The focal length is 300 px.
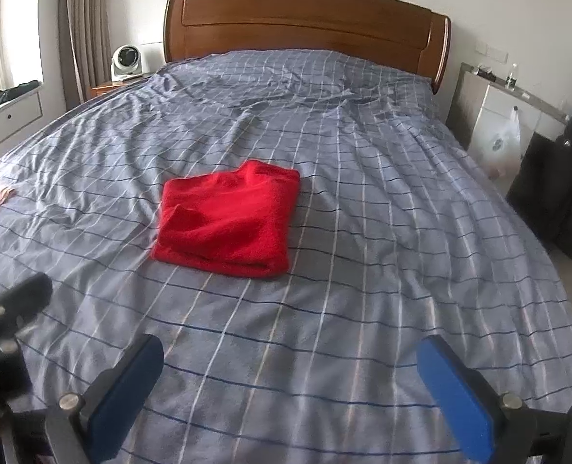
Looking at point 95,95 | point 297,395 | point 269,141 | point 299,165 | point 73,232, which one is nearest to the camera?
point 297,395

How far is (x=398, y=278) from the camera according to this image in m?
0.395

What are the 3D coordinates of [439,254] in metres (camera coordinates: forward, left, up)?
(0.443, -0.250, -0.034)

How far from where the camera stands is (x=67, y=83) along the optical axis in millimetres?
1681

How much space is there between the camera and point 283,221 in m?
0.398

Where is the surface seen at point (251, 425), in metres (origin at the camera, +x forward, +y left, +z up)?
(0.233, 0.033, -0.177)

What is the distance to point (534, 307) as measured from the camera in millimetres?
346

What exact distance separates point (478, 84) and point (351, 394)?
1.839 m

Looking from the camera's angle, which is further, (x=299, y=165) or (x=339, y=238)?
(x=299, y=165)

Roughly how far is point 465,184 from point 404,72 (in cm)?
120.8

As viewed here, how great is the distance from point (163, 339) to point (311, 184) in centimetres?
38.3

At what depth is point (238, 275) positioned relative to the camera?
0.370m

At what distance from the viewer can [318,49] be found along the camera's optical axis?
156.8cm

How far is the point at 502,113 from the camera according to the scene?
1263 millimetres

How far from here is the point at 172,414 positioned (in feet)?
0.760

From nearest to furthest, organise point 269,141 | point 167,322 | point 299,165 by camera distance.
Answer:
point 167,322
point 299,165
point 269,141

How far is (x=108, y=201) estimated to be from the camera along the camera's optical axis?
0.480 meters

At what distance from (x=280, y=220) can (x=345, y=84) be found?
115.3 cm

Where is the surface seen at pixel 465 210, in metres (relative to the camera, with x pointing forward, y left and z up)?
(0.528, -0.362, 0.049)

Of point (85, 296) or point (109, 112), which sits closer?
point (85, 296)

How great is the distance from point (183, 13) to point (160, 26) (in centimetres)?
32.6

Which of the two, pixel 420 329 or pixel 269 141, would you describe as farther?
pixel 269 141

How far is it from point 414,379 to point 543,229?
1842 millimetres
